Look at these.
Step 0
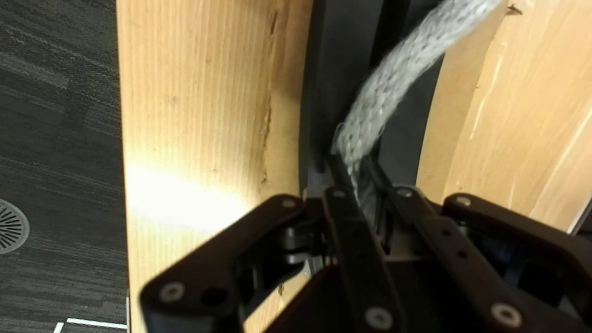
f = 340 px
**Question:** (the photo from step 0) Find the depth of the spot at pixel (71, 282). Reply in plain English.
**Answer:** Its depth is about 1296 millimeters.

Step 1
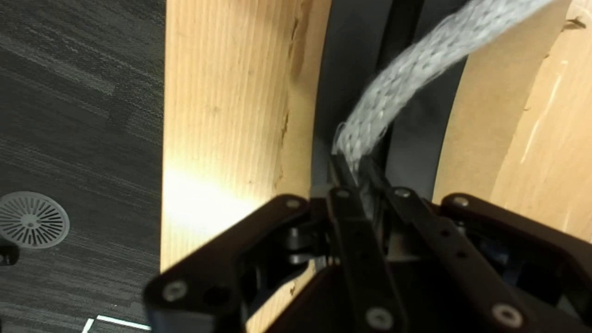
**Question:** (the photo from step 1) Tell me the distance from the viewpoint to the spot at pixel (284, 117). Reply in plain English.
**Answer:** The depth is 217 millimeters.

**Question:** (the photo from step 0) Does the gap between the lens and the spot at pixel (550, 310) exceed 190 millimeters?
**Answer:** no

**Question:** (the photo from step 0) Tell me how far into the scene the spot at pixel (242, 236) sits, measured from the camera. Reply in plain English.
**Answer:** Approximately 102 millimeters.

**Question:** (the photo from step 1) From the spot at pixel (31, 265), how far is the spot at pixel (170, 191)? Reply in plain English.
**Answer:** ~1399 millimeters

